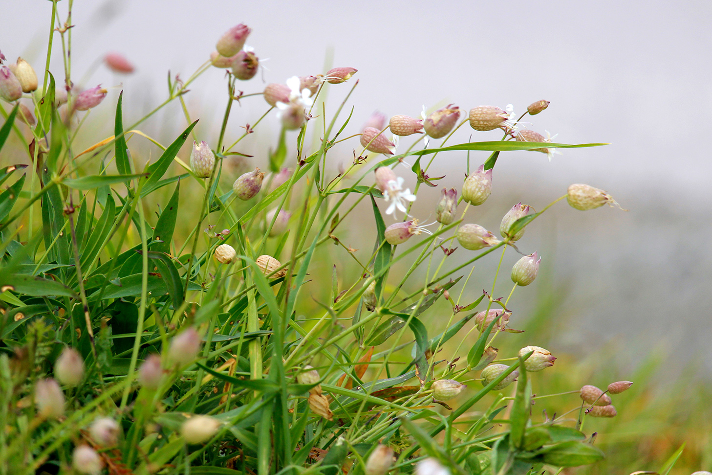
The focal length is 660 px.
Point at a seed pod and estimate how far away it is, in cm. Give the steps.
Pixel: (588, 197)
Opposite edges: (567, 194), (622, 208)
Span in the image = √((622 - 567)² + (208 - 194)²) = 57 px
Physical span ≈ 2.2 cm
Depth = focal length × physical span / span in the image = 660 × 2.2 / 57 = 25.5 cm
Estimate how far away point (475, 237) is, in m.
0.251
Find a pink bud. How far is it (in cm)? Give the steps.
Pixel: (475, 237)
Opposite edges: (457, 233), (499, 241)
Span in the image = √((499 - 457)² + (241 - 233)²) = 43 px
Physical span ≈ 1.6 cm
Depth = focal length × physical span / span in the image = 660 × 1.6 / 43 = 24.6 cm
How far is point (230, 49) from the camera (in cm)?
23.0
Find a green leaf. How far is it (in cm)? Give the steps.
Pixel: (99, 180)
Opposite edges: (62, 182), (147, 175)
Span in the image = √((147 - 62)² + (182 - 175)²) = 85 px
Physical span ≈ 2.9 cm
Depth = focal length × physical span / span in the image = 660 × 2.9 / 85 = 22.5 cm
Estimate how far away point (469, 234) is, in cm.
25.1
